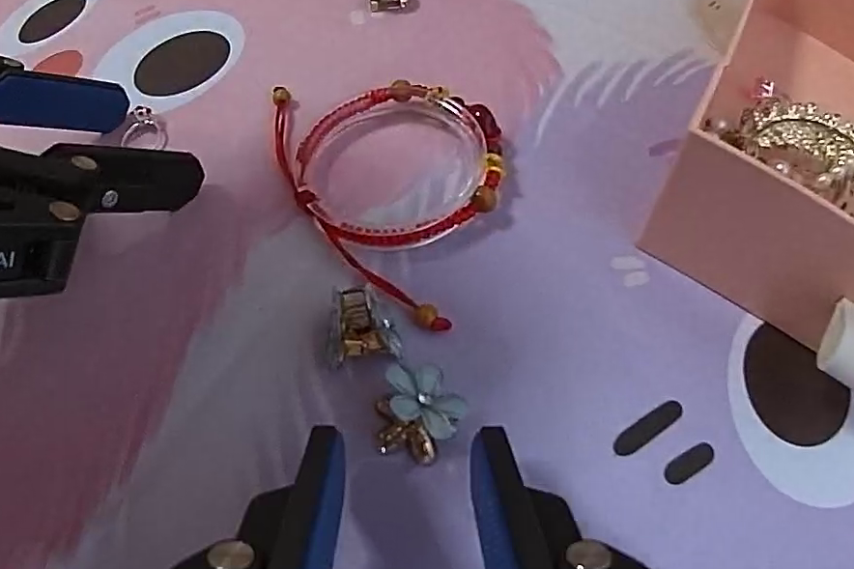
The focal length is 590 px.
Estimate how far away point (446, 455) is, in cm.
13.8
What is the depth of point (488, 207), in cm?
16.5
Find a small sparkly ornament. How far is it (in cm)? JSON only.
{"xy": [422, 415], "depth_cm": 13.9}
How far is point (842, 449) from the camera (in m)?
0.130
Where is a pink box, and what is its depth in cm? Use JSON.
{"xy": [836, 41], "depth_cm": 20.9}
